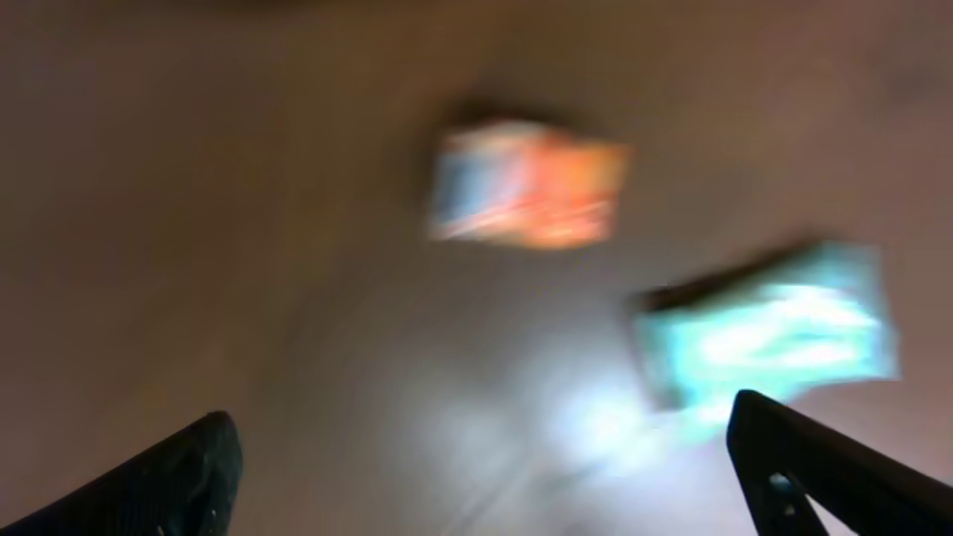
**How far should I advance the hand so its fingertips are level with the teal packet near (769,329)?
Options: 173 millimetres | 103 millimetres | 292 millimetres**
173 millimetres

**On which side, left or right, of the fingers is the teal packet near (769,329)?
Options: right | left**
right

